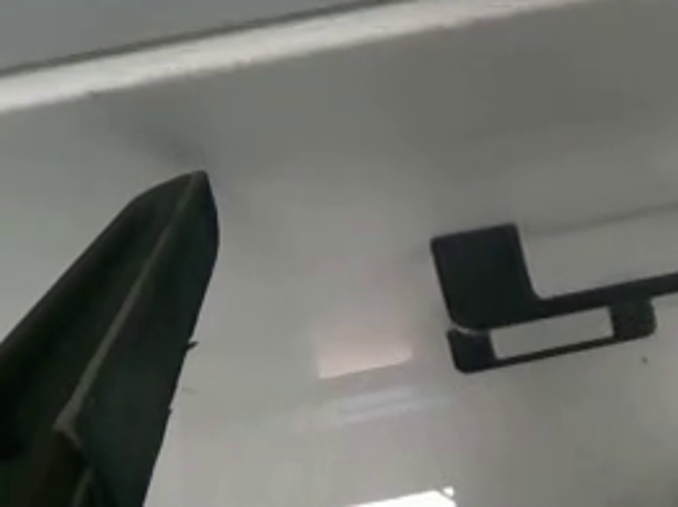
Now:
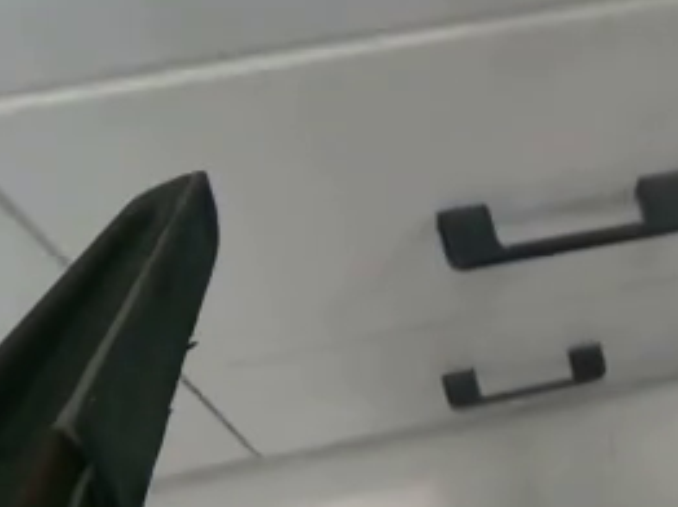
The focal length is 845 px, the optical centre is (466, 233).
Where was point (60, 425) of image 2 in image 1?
on the gripper
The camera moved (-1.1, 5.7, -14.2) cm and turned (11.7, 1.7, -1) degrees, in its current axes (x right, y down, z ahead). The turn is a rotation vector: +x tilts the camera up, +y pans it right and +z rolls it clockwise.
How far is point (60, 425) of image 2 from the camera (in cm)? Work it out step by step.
Match in image 1: it moves with the camera, so can't triangulate
Depth ≈ 8.3 cm
